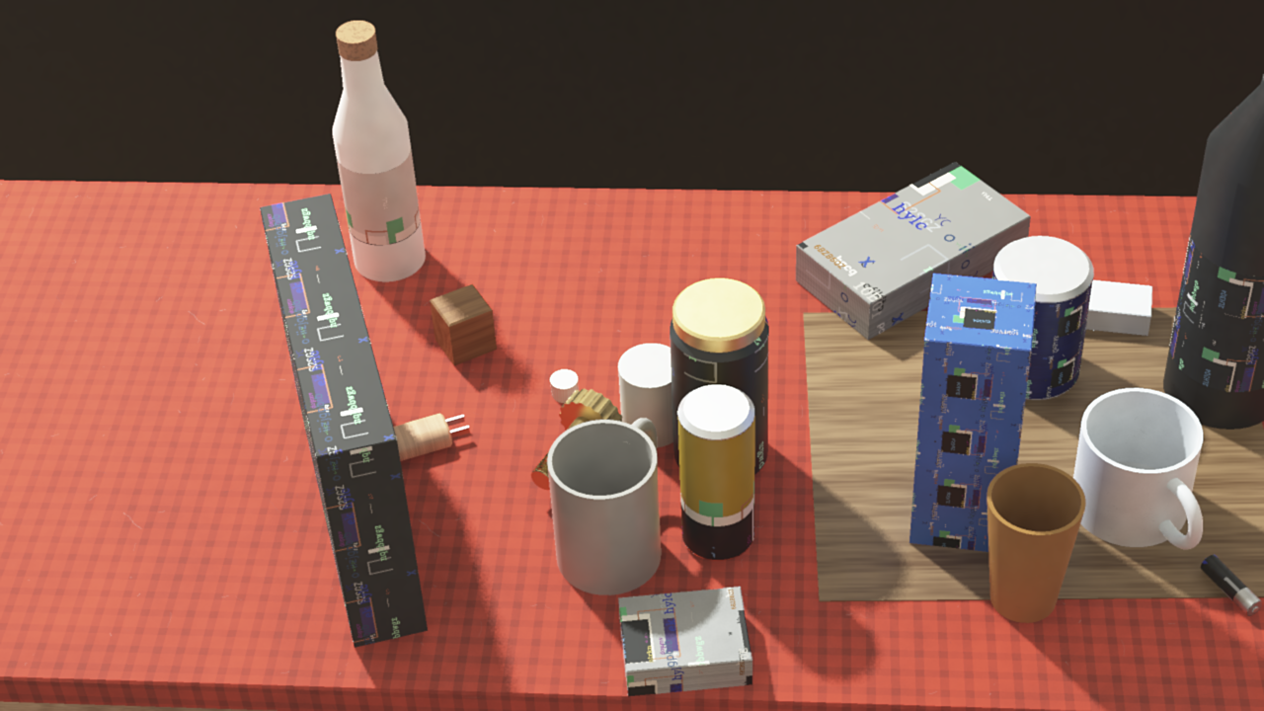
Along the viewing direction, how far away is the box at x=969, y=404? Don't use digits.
one hundred forty-seven centimetres
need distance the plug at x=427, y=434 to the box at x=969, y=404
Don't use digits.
forty-three centimetres
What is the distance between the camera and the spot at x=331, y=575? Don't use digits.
one hundred fifty-eight centimetres
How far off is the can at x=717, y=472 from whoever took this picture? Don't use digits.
one hundred fifty centimetres
